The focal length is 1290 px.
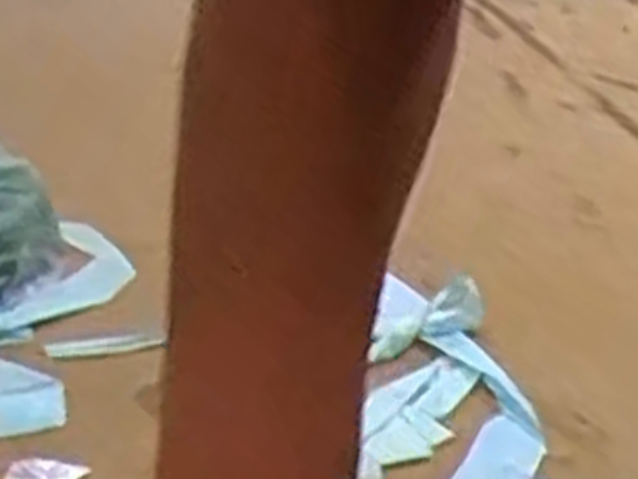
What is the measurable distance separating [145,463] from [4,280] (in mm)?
412

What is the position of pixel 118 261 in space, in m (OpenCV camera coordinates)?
(-0.277, 0.030, 1.784)

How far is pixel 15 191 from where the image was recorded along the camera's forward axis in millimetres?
1696

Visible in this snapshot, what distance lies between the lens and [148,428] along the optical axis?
4.385 ft

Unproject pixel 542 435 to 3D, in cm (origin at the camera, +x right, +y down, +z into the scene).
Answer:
(22.4, 19.6, 128.3)

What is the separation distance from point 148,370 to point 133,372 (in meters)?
0.020

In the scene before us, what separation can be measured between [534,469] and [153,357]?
0.472m

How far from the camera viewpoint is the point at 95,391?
4.551ft

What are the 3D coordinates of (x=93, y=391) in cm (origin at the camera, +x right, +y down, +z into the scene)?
(-24.3, 16.5, 138.9)

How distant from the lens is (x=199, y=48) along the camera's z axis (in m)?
0.360

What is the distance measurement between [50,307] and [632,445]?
28.57 inches

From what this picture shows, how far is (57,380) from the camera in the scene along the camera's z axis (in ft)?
4.625

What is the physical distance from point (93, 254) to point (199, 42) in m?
1.429

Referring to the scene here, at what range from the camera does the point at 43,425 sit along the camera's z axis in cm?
134.9

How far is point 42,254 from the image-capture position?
167.2 centimetres

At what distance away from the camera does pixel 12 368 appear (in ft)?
4.694

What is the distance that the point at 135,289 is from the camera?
5.641ft
